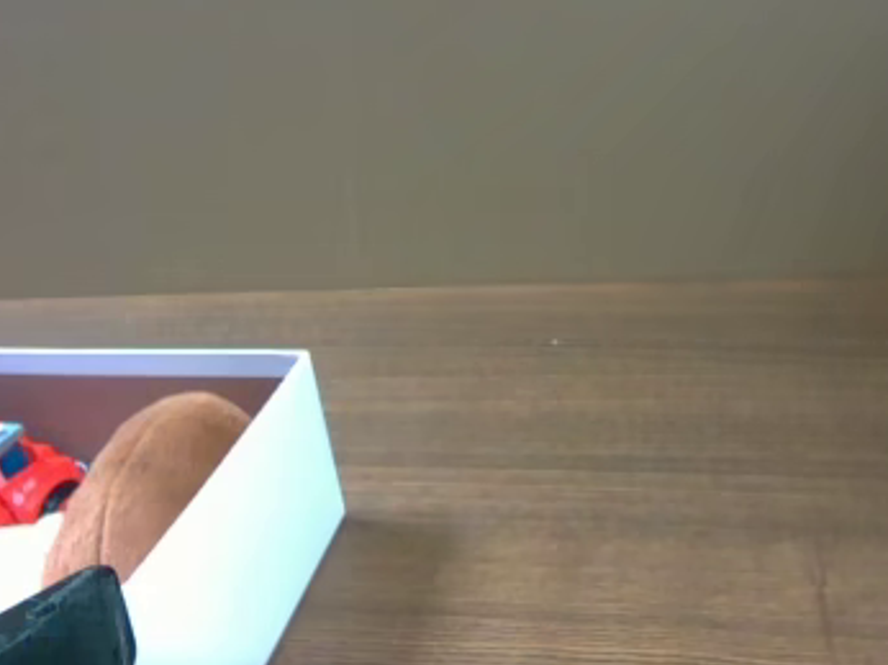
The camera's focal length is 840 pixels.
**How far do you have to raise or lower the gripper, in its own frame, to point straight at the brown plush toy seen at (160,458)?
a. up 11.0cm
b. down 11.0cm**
b

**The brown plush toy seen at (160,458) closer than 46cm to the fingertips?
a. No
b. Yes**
b

